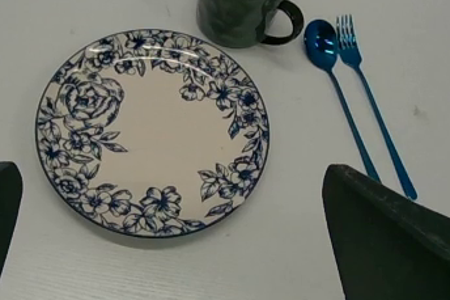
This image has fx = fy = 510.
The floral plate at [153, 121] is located 35.0 centimetres from the end effector's fingertips.
